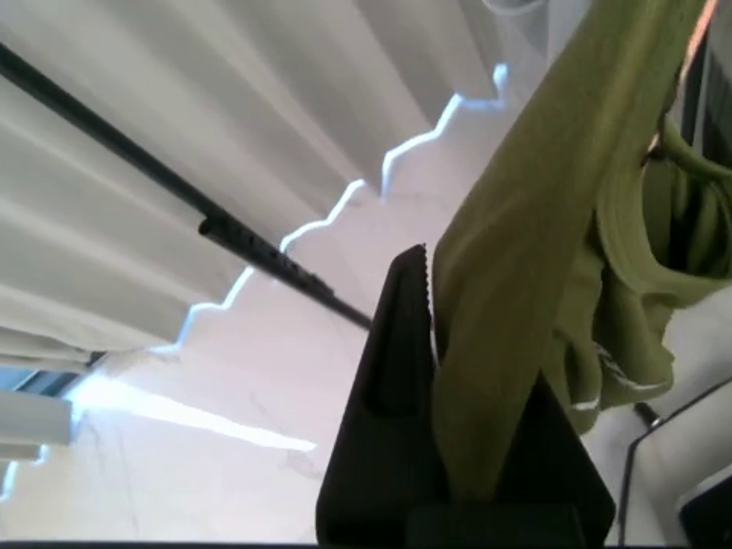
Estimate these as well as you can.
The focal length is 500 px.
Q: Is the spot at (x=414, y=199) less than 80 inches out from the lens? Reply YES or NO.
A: YES
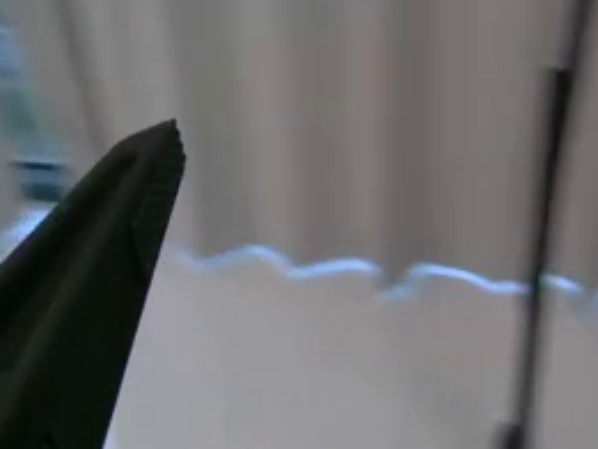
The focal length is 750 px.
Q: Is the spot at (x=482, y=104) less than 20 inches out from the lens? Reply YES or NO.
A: NO
